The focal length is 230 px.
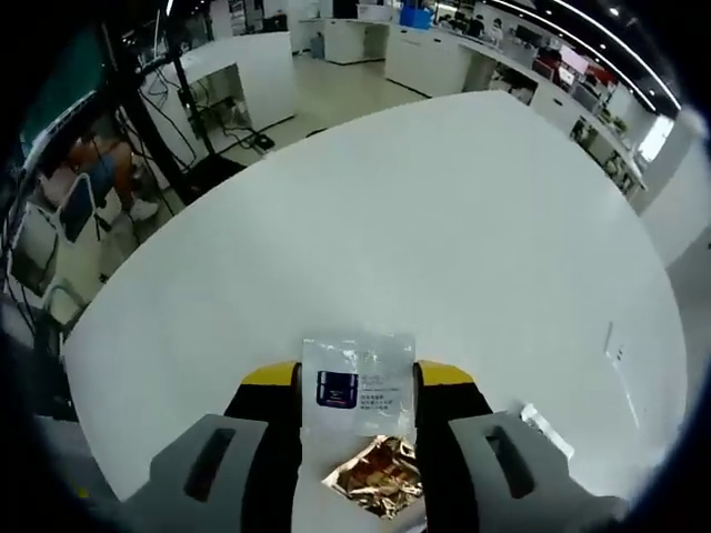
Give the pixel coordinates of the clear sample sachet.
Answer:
[358,384]

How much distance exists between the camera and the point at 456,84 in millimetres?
1674

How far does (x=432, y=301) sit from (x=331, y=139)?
212 millimetres

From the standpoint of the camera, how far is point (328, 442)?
0.12 meters

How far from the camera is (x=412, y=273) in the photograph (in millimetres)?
174

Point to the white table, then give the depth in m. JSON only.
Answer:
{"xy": [444, 222], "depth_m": 0.199}

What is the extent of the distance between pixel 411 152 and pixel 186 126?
1.58 metres

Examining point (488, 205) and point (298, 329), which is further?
point (488, 205)

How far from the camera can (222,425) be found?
5.2 cm

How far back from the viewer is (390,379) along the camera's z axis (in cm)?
11.6

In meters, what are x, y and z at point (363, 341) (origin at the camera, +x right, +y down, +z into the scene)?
(0.004, 0.044, 0.124)

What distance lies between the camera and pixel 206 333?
145 millimetres

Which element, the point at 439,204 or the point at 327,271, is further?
the point at 439,204

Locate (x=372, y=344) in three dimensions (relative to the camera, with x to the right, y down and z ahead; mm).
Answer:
(8, 46, 123)

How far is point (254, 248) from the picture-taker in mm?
180

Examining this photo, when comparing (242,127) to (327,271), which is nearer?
(327,271)

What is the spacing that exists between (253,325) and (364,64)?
3.62 metres

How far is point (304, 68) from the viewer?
2.34m

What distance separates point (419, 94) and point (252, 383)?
8.769 ft
